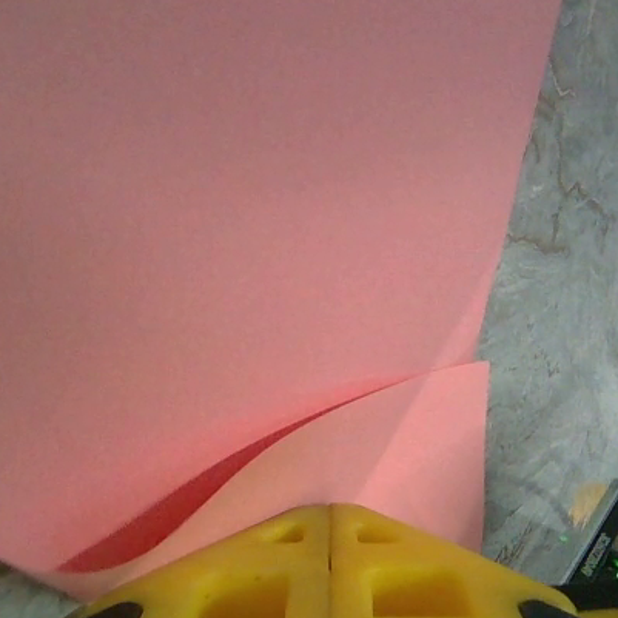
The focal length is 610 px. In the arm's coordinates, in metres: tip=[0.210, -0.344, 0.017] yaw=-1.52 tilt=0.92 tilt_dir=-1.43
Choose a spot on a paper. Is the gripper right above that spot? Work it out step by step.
Paper: pixel (202, 173)
Where the gripper would land: (306, 529)
Offset right in the image ~ -0.016 m
Offset up in the image ~ 0.057 m
Image right, in the arm's axes = (cos(yaw), sin(yaw)) = (cos(-1.52), sin(-1.52)) = (0.051, -0.999)
Image up, in the arm's axes = (-sin(yaw), cos(yaw)) = (0.999, 0.051)
Move = offset right * image right + offset up * image up = -0.016 * (0.051, -0.999) + 0.057 * (0.999, 0.051) = (0.056, 0.019) m
New position = tip + move = (0.210, -0.344) + (0.056, 0.019) = (0.266, -0.325) m
Length of the move = sqrt(0.056**2 + 0.019**2) = 0.059 m
Lined up (within 0.02 m)? 0.059 >= 0.02, so no
